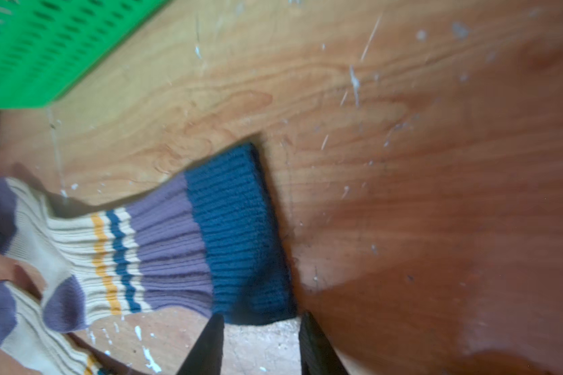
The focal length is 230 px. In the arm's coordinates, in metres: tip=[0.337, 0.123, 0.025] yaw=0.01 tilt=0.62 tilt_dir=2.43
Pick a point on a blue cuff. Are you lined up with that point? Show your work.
Blue cuff: pixel (236, 237)
Going straight down, the gripper lands at: (270, 318)
Error right in the image ≈ -0.018 m
Error up in the image ≈ 0.032 m
Image right, in the arm's axes = (cos(yaw), sin(yaw)) = (cos(0.01), sin(0.01)) = (1.000, 0.010)
Image up, in the arm's axes = (-sin(yaw), cos(yaw)) = (-0.010, 1.000)
Move = error right × image right + error up × image up = -0.018 × (1.000, 0.010) + 0.032 × (-0.010, 1.000) = (-0.018, 0.032) m
New position = tip + move = (0.337, 0.123) + (-0.018, 0.032) = (0.319, 0.155) m
Length of the move = √((-0.018)² + 0.032²) = 0.037 m
Lined up (within 0.02 m)? 0.037 ≥ 0.02, so no
